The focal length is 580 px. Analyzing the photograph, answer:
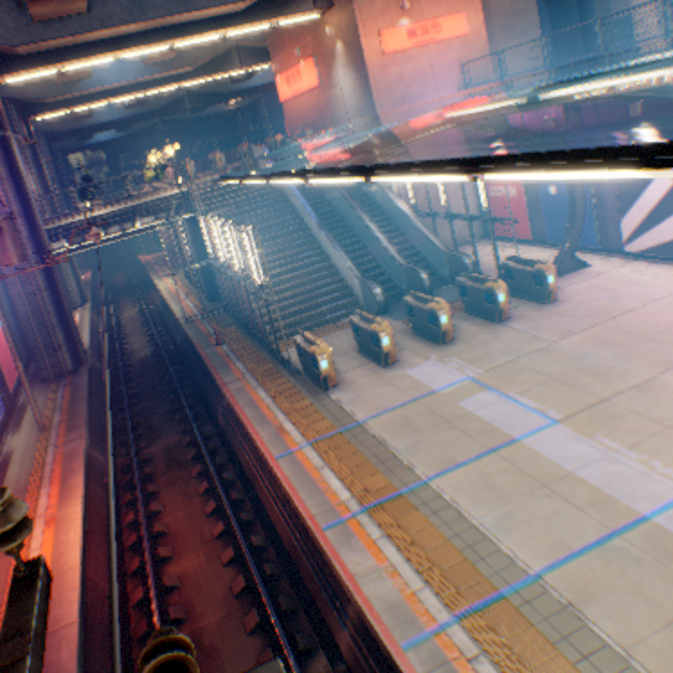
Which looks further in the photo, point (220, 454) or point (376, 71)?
point (376, 71)

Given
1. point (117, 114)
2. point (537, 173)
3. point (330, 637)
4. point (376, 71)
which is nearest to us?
point (537, 173)

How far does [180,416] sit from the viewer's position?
2027 centimetres

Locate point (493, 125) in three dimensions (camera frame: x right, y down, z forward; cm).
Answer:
(518, -713, 1914)

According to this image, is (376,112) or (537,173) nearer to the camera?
(537,173)

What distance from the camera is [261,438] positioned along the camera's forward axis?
50.5ft

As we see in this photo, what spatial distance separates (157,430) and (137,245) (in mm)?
44841

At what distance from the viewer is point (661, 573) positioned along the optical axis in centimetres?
942

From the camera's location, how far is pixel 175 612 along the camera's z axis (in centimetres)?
1199

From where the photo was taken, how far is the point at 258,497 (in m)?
15.6

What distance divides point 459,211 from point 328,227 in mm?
7492

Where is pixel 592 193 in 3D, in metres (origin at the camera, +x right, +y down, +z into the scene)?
(9.39, -5.46, 22.12)

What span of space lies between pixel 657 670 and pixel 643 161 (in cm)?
696

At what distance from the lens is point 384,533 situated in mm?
11263

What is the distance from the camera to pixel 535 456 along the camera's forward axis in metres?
12.4

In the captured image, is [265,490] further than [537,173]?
Yes

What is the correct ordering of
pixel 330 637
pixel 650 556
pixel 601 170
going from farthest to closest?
pixel 330 637 → pixel 650 556 → pixel 601 170

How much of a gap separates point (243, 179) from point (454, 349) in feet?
27.8

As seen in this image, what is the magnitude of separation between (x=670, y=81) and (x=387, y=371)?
38.0 ft

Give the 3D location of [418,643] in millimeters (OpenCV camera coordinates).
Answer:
(1075, 4255, 9101)

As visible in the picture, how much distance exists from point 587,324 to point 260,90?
51.4m

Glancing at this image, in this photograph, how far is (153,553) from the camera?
13699 millimetres

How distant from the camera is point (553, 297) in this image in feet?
64.5
